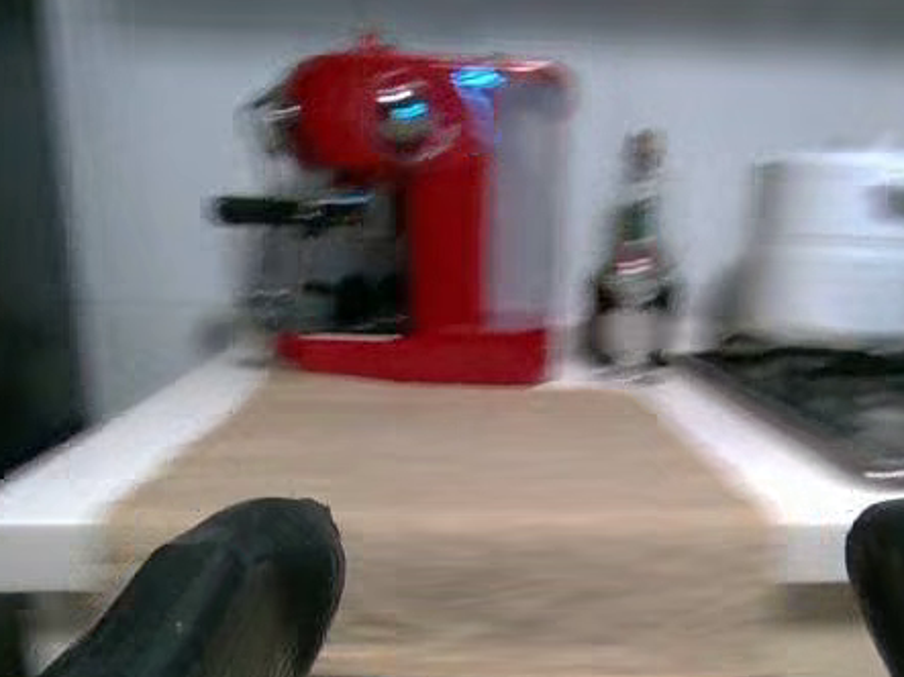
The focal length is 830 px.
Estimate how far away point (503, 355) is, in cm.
74.5
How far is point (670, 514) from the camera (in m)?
0.422
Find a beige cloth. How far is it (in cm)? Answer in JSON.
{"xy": [537, 537], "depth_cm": 39.3}
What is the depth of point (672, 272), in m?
0.803
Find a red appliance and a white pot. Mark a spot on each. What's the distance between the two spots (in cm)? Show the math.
Red appliance: pixel (456, 135), depth ~ 67.7 cm
White pot: pixel (819, 196), depth ~ 75.4 cm
Difference in the image plane ~ 32.4 cm
Depth difference = 75.4 - 67.7 = 7.7 cm
Distance = sqrt(difference in the image plane**2 + depth difference**2) = sqrt(32.4**2 + 7.7**2) = 33.3 cm
